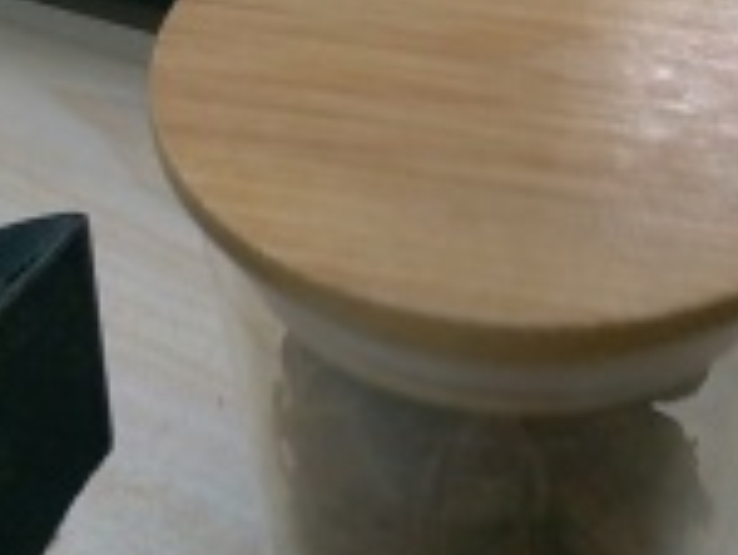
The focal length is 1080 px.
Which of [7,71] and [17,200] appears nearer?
[17,200]

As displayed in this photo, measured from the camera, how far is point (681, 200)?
0.085 metres

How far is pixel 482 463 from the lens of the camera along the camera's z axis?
9.8cm

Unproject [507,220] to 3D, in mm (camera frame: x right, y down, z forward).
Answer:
(11, -5, 85)

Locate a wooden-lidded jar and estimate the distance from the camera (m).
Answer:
[522,284], 0.080 m

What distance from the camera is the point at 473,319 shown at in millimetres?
78

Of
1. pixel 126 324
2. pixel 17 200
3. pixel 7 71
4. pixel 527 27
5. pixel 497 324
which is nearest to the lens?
pixel 497 324

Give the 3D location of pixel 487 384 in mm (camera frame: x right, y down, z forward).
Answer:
(10, 8, 87)

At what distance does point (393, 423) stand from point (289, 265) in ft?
0.069

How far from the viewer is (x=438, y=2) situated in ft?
0.345

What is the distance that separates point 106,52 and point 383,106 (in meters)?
0.162

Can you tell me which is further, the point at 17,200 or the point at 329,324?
the point at 17,200

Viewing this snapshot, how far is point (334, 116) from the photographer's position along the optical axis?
94 millimetres

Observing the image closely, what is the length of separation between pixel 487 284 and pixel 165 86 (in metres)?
0.037

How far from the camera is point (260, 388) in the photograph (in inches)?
4.38

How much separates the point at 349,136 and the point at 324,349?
0.71 inches

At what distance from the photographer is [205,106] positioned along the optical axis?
9.5 centimetres

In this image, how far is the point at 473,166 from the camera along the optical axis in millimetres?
89
